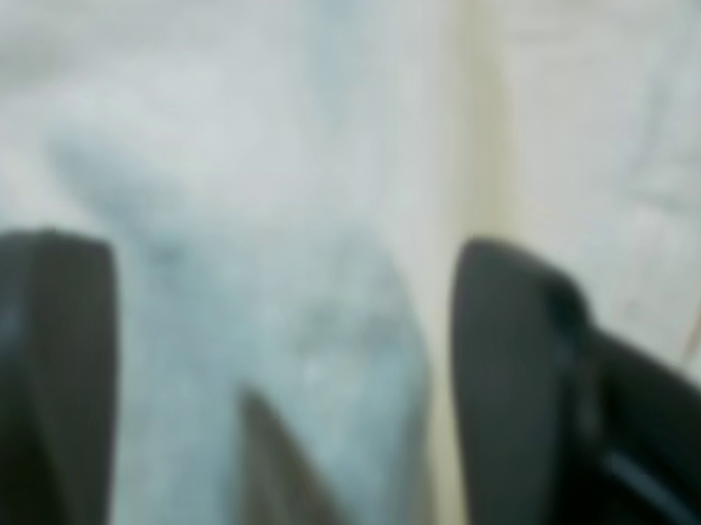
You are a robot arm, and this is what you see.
What's the z-distance of pixel (613,392) from the camera? Report lengths in millimetres. Digits only.
84
What distance is pixel (674,178) from the camera at? Report lengths in millimetres. Digits only.
144
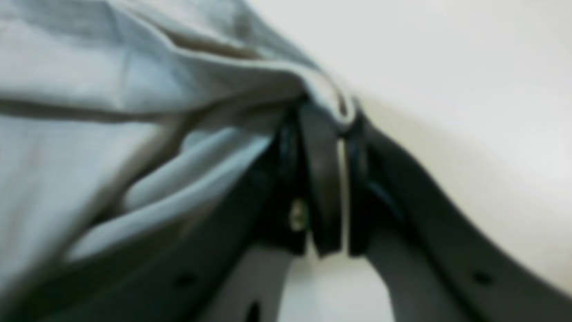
What's the z-distance of pixel (209,294) from the camera? Report lengths in millimetres. Digits only.
57
What distance is pixel (508,177) from the camera at? Report lengths in millimetres. Digits only.
200
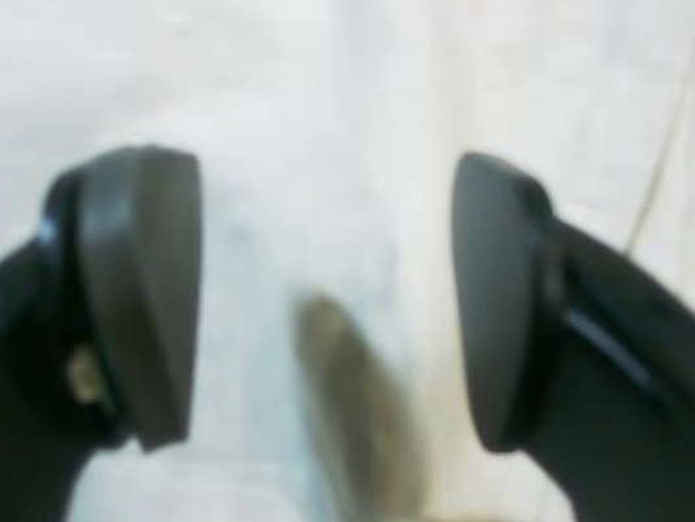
What's the z-distance of pixel (212,69) from the camera? Report lengths in millimetres. Digits only.
157
What distance is pixel (78,391) from the camera at? Report lengths in millimetres. Digits only.
88
